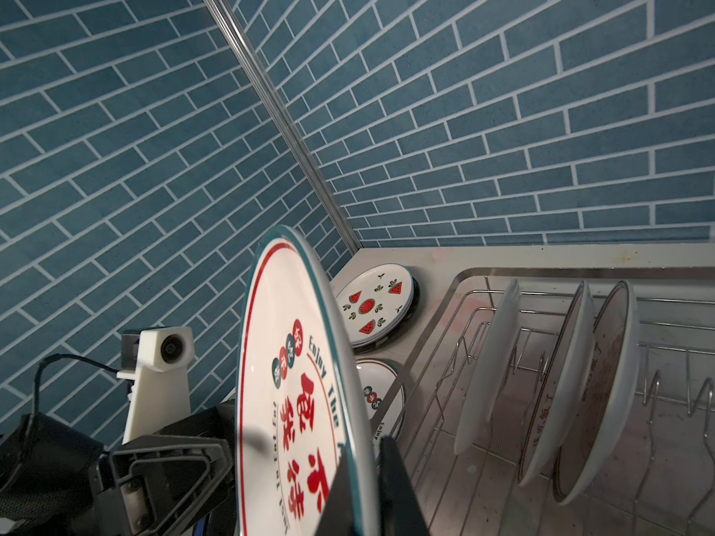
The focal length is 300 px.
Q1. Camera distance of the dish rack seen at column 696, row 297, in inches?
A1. Its depth is about 14 in.

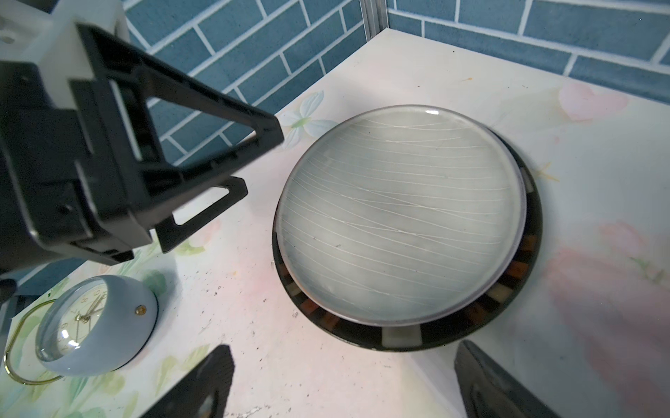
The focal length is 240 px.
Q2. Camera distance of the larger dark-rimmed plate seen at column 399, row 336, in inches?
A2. Its depth is about 6 in.

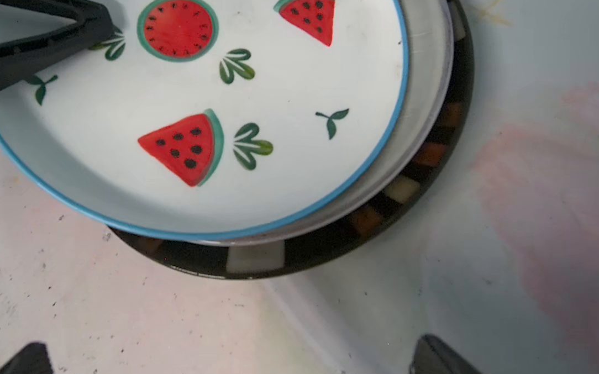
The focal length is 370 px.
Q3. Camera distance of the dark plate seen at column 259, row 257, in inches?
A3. Its depth is about 7 in.

